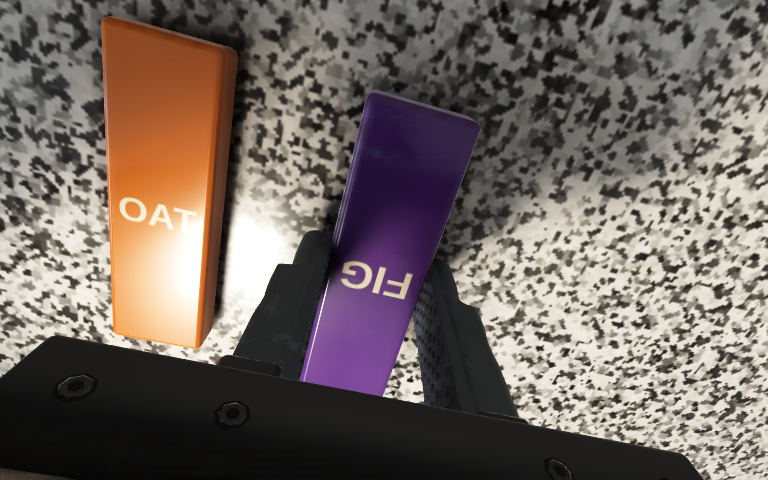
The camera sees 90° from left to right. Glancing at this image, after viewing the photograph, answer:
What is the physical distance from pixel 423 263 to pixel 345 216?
3.2cm

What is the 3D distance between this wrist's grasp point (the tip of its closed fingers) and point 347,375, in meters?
0.046

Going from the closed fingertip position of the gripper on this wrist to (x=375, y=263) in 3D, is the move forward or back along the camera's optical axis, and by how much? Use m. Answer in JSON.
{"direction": "back", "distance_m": 0.018}

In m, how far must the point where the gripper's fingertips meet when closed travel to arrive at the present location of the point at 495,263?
0.054

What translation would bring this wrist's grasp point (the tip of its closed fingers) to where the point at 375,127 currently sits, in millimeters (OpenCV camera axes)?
(2, -44, -37)

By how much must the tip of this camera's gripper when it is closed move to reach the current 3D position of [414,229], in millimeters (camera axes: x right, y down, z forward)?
(14, -14, -23)

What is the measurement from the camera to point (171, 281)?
14.9 cm

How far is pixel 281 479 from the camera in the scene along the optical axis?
4.8 centimetres

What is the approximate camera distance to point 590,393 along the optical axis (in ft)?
0.655

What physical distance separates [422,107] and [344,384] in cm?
11.1

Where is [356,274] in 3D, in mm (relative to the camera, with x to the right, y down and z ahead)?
(-10, 12, 136)

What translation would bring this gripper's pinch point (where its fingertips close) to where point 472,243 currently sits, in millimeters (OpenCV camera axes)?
(41, -9, 10)

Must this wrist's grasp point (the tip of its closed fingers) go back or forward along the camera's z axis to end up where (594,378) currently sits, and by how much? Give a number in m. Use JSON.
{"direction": "forward", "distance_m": 0.043}

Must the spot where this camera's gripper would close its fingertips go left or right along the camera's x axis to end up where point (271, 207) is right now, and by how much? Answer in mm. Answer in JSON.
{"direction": "left", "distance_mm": 41}

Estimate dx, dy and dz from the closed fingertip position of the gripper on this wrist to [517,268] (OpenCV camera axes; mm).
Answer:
(62, 2, 15)

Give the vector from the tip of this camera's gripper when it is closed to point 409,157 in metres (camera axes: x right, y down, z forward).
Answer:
(0.012, -0.036, -0.034)

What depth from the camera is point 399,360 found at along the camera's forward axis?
7.42 inches

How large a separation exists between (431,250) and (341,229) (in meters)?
0.032

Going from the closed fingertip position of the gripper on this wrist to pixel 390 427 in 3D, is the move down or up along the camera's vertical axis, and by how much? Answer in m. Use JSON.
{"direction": "down", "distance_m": 0.018}

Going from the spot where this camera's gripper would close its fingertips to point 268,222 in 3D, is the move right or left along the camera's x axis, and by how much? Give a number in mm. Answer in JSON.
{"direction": "left", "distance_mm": 43}
